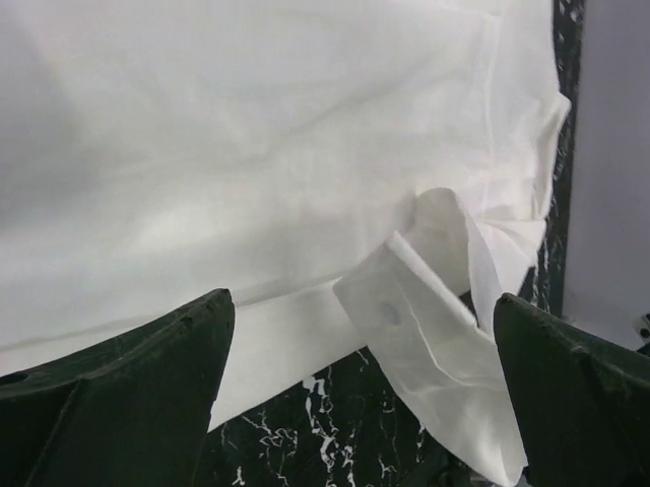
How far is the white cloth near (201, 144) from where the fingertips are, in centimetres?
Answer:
13.6
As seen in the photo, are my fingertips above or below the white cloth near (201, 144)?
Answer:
below
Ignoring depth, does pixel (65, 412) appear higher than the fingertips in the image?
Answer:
no
